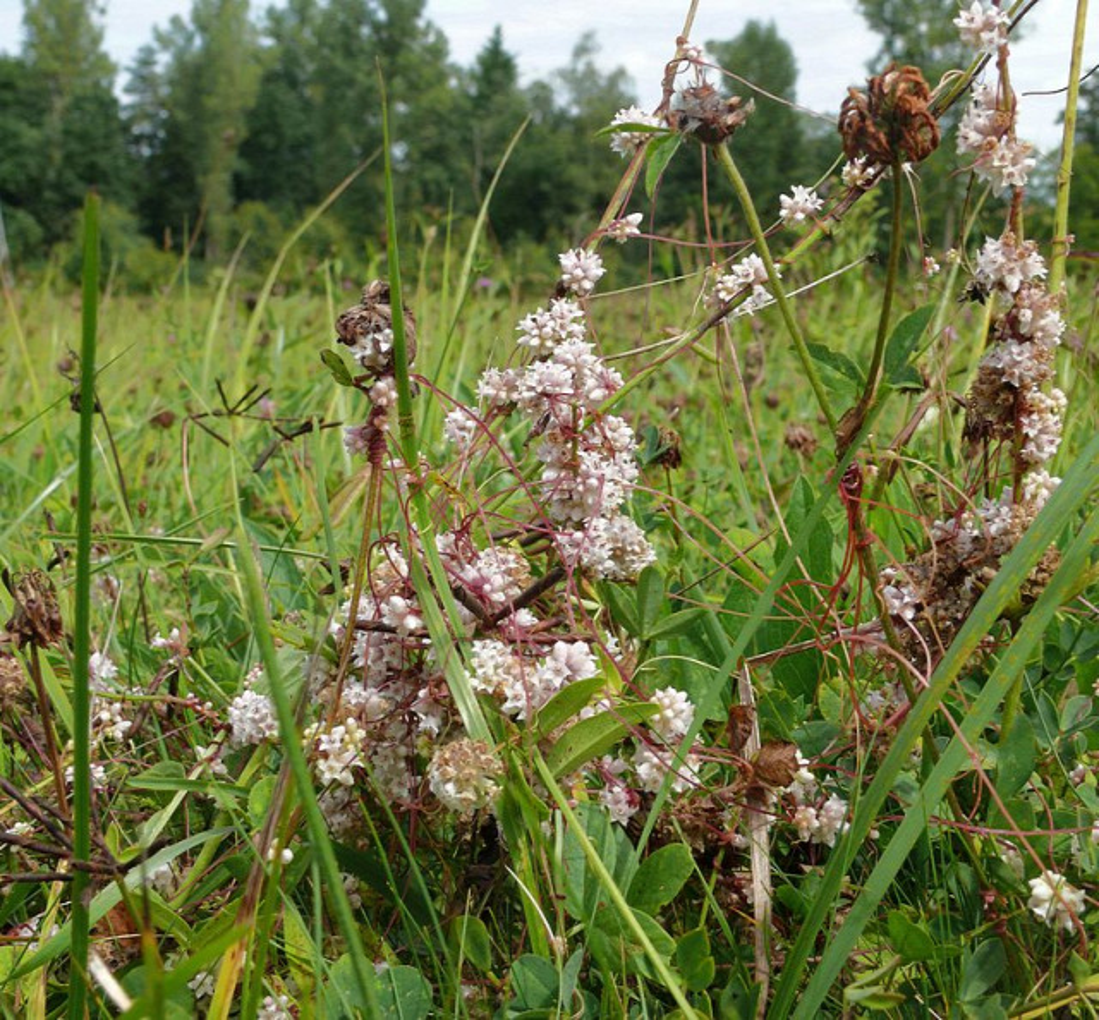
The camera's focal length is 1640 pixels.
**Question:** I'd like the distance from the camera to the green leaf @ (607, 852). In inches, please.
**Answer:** 14.8 in

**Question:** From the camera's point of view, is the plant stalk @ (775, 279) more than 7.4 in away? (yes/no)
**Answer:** yes

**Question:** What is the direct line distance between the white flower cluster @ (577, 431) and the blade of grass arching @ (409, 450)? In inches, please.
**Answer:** 2.0 in

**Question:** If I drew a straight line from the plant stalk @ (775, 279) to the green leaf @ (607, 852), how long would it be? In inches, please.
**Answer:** 5.3 in

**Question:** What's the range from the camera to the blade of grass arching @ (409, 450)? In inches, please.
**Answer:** 14.7 in

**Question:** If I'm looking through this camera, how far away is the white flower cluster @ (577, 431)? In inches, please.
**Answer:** 15.9 in

